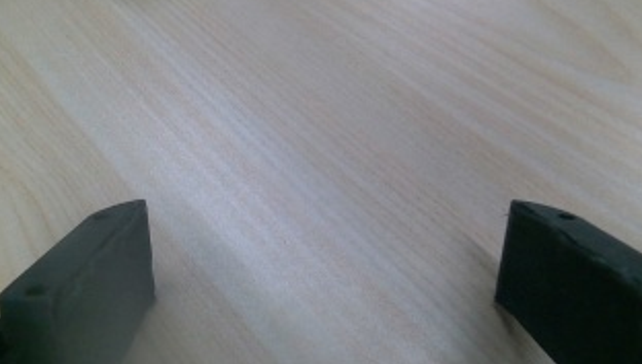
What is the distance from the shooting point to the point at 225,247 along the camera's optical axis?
106 millimetres

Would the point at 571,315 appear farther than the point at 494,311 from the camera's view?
No

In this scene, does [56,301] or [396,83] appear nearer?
[56,301]

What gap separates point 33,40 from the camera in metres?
0.137

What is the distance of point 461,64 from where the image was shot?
0.141 meters

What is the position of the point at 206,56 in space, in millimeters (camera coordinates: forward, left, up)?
(137, 35, 39)

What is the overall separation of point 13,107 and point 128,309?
0.277 ft

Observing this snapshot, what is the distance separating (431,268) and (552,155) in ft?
0.162

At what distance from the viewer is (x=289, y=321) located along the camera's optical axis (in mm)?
97

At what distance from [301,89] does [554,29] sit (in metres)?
0.086

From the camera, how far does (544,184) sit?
0.120 metres

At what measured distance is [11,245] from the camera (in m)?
0.102

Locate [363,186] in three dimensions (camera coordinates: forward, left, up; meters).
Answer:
(0.117, -0.011, -0.001)

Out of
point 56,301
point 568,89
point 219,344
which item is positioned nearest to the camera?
point 56,301

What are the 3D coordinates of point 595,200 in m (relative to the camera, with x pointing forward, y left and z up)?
(0.118, -0.070, -0.005)

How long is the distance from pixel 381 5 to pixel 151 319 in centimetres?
12.1

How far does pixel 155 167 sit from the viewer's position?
11.6 cm

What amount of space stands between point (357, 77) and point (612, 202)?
0.246ft

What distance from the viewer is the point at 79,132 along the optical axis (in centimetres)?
12.0

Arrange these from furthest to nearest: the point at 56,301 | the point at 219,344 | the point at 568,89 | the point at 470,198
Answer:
the point at 568,89 → the point at 470,198 → the point at 219,344 → the point at 56,301

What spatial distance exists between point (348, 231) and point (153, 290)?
4.8 centimetres

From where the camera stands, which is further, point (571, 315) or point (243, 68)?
point (243, 68)

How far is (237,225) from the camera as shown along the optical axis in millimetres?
109
